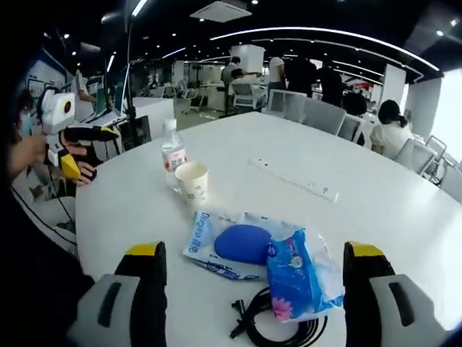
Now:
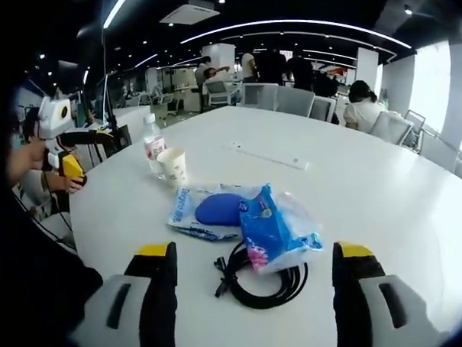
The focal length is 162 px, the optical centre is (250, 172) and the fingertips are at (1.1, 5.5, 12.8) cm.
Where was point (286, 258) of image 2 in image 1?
[312, 316]
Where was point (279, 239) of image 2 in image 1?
[309, 297]
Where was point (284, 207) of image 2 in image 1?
[319, 263]
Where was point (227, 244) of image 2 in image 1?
[247, 285]
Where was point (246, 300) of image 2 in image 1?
[261, 343]
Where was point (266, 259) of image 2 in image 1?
[290, 312]
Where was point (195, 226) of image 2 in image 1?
[214, 261]
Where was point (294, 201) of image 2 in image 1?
[329, 255]
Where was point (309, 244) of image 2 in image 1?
[337, 303]
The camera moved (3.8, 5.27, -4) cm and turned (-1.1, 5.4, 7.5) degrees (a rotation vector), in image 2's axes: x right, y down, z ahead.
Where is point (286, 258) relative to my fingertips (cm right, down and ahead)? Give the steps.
Same point in image 1: (312, 316)
Lens distortion: too large to triangulate
Depth ≈ 17.2 cm
Right of the camera ≈ 4.4 cm
Down from the camera ≈ 10.4 cm
From the fingertips = (right, down, depth) − fingertips = (4.4, 10.4, 17.2) − (1.1, 5.5, 12.8) = (3.3, 4.9, 4.4) cm
Between the fingers? no
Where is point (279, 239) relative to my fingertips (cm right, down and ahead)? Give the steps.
Same point in image 1: (309, 297)
Lens distortion: too large to triangulate
Depth ≈ 18.7 cm
Right of the camera ≈ 3.7 cm
Down from the camera ≈ 8.3 cm
From the fingertips = (right, down, depth) − fingertips = (3.7, 8.3, 18.7) − (1.1, 5.5, 12.8) = (2.6, 2.8, 5.9) cm
Between the fingers? no
